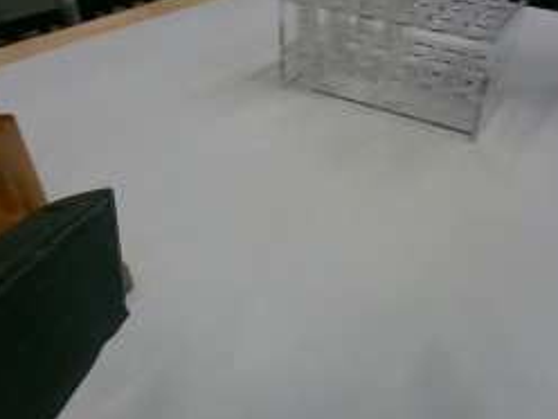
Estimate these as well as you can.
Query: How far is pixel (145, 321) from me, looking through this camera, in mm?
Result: 211 mm
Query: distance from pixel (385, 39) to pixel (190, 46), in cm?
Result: 20.8 cm
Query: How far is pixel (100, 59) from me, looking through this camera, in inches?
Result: 16.9 in
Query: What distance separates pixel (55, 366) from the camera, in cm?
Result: 7.2 cm
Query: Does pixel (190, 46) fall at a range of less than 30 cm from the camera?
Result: no
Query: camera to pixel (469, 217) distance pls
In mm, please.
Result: 256 mm
